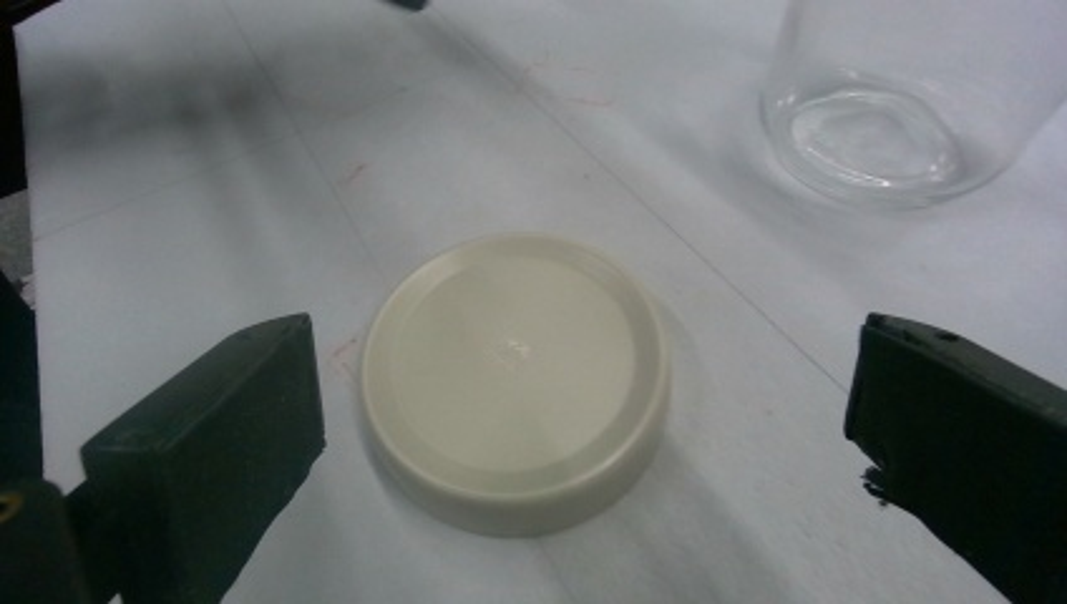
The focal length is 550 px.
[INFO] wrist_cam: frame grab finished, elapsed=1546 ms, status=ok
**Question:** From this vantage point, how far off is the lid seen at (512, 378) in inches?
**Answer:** around 5.5 inches

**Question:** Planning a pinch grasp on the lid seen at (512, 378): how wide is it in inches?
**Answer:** around 3.1 inches

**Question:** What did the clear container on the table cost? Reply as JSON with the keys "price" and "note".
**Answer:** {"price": null, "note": "The price can't be told from the photo."}

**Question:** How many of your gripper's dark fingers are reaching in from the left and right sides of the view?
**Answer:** Two gripper fingers are in view.

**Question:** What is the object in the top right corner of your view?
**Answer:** A clear, transparent container.

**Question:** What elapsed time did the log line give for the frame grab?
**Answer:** The log line gave an elapsed time of 1546 ms.

